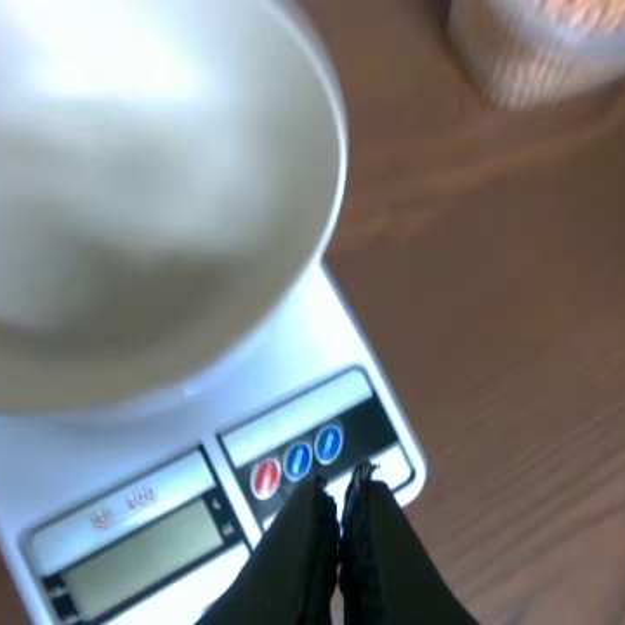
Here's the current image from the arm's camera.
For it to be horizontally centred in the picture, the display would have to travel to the right.
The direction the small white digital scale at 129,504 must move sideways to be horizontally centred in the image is right.
